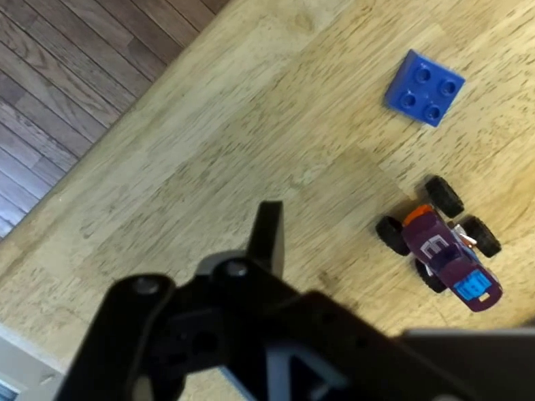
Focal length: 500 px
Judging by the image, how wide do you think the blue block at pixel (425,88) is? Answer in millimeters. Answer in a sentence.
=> The width of the blue block at pixel (425,88) is 36mm.
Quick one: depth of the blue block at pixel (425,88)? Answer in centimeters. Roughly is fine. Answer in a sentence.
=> Along the camera's viewing axis, the blue block at pixel (425,88) is 28cm out.
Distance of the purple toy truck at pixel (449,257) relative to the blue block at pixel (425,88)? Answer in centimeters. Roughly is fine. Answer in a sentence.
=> The distance of the blue block at pixel (425,88) from the purple toy truck at pixel (449,257) is about 10cm.
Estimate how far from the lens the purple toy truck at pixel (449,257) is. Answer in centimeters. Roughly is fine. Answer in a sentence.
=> The camera is separated from the purple toy truck at pixel (449,257) by 30cm.
